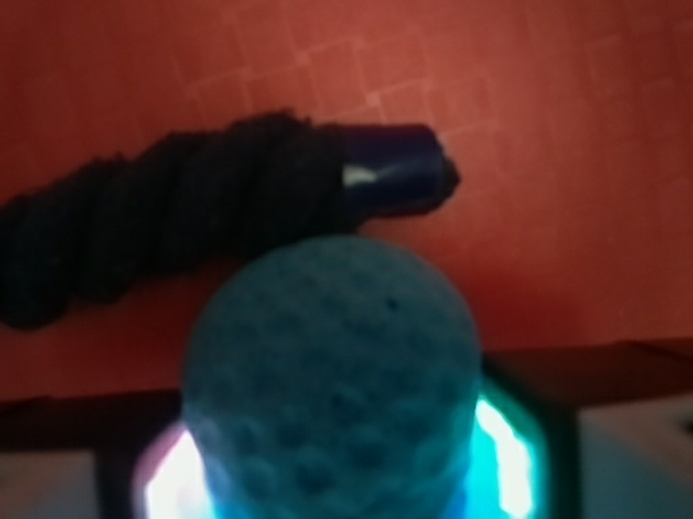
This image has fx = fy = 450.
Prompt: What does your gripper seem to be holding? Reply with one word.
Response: Ball

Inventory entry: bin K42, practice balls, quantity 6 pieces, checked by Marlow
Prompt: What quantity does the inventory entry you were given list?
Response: 6 pieces

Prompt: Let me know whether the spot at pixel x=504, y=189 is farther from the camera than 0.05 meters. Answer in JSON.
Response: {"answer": true}

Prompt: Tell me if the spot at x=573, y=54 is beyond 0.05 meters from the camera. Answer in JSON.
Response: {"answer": true}

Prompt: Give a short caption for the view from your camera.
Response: Dimpled ball above a red patterned surface

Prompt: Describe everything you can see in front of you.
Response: A dimpled, bluish-grey ball is at the bottom of the view, between gripper fingers with bright cyan and pinkish-white glows. Behind it, a dark, twisted, rope-like object with a shiny dark blue end lies on a red surface with a woven-looking pattern. The scene is dim and a little blurry.

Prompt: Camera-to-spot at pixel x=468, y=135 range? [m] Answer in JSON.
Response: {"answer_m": 0.069}

